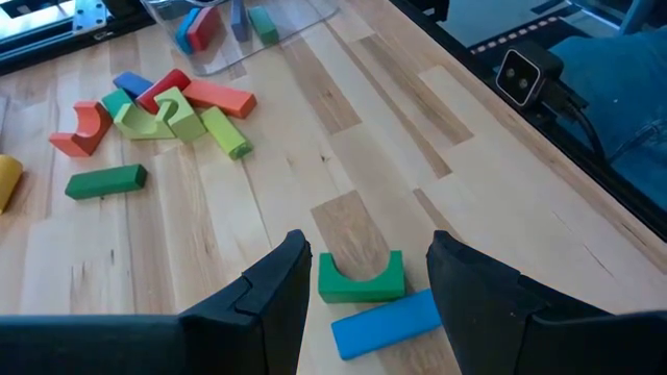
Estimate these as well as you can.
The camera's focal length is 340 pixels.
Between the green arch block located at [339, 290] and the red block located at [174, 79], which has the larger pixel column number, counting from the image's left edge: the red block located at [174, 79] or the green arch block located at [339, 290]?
the green arch block
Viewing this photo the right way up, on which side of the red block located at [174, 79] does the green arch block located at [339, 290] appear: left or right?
right
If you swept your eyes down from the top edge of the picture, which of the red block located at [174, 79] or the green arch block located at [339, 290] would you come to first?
the red block
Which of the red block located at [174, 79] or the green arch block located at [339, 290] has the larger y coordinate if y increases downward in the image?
the green arch block
